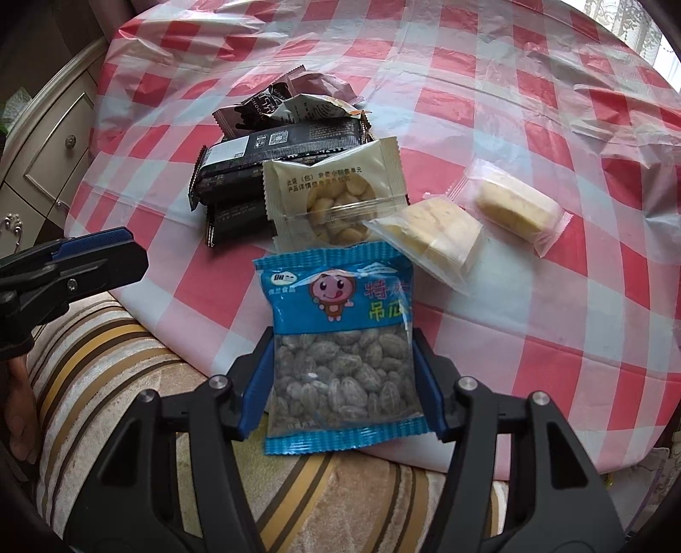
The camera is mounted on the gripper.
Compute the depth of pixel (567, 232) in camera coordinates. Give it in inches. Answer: About 5.7 inches
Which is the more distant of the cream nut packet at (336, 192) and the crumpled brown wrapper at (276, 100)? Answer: The crumpled brown wrapper
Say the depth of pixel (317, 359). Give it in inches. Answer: About 4.1 inches
